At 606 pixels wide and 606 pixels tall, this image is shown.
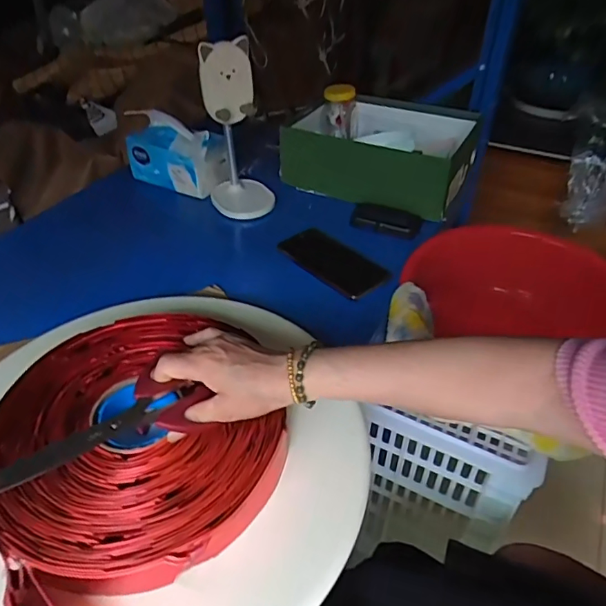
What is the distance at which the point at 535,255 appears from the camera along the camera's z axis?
72.7 cm

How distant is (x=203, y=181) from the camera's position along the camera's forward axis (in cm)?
85.4

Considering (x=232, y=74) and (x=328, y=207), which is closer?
(x=232, y=74)

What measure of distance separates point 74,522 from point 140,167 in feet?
2.26

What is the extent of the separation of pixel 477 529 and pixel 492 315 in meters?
0.32

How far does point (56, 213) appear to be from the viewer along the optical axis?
110.4cm

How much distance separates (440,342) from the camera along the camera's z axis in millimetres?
380

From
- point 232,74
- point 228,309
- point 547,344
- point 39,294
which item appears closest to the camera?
point 547,344

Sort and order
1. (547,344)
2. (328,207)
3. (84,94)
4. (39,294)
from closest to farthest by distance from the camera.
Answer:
(547,344), (328,207), (39,294), (84,94)

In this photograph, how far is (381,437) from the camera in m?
0.69

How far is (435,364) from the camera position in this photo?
1.233 feet

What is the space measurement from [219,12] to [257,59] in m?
0.34

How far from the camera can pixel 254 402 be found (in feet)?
1.31

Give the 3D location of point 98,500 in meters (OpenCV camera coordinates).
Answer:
(-0.158, 0.152, 0.378)

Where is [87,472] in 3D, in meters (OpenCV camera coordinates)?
(-0.174, 0.137, 0.396)

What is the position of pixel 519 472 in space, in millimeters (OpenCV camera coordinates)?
(261, 204, 591)

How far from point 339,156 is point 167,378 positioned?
1.828 feet

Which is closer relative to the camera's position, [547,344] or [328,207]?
[547,344]

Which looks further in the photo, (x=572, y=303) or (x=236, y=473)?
(x=572, y=303)

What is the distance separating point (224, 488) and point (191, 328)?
187mm

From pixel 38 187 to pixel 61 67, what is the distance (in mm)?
384

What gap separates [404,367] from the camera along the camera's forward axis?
0.38 m

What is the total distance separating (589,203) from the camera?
130.9 cm
